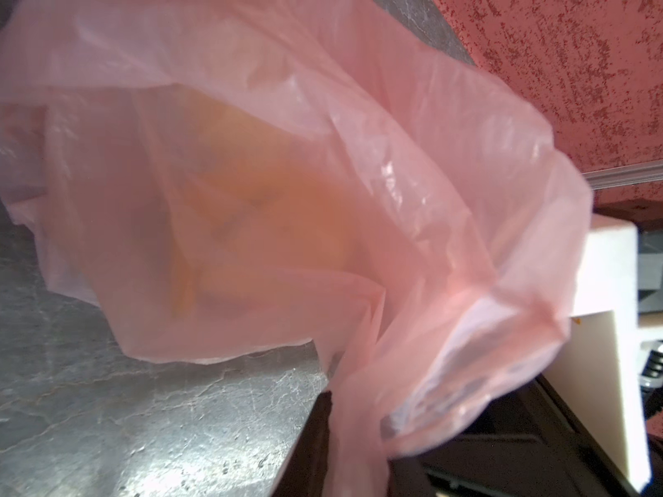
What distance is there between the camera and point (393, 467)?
2.48 inches

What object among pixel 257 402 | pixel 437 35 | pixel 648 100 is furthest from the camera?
pixel 648 100

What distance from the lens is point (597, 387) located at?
8.8 centimetres

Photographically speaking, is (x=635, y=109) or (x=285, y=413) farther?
(x=635, y=109)

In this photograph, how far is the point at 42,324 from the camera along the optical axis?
0.462 ft

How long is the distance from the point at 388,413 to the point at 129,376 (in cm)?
15.1

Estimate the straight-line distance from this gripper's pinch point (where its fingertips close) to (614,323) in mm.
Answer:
86

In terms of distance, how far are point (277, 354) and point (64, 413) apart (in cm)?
10.9

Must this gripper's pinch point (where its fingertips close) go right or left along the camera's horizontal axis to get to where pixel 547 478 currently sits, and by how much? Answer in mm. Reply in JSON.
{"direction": "right", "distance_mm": 61}

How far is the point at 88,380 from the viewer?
0.15 meters

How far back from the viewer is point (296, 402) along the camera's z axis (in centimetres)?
21.7

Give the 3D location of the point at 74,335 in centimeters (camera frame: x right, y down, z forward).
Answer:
(-12.4, 4.0, 14.7)

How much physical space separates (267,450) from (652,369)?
217mm

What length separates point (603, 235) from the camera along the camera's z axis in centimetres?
7.4

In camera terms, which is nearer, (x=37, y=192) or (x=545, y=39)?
(x=37, y=192)

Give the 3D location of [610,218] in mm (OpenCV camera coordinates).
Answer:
(86, -9, 79)

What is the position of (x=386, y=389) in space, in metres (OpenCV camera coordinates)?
(0.016, 0.037, 0.077)

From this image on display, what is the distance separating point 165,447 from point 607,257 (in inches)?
8.76

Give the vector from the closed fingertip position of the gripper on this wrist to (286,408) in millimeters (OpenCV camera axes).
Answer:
(-40, 61, 118)

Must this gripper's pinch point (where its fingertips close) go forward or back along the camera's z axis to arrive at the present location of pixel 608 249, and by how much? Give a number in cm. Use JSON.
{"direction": "back", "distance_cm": 2.0}

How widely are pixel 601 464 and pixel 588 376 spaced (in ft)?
0.09

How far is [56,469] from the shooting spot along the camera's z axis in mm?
142

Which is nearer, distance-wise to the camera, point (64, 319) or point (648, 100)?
point (64, 319)

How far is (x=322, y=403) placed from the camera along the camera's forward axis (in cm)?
8.6

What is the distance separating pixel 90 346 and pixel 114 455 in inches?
2.18

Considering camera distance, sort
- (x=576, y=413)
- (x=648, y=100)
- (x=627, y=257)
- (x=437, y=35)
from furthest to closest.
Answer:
1. (x=648, y=100)
2. (x=437, y=35)
3. (x=576, y=413)
4. (x=627, y=257)

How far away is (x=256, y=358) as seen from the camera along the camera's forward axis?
199 millimetres
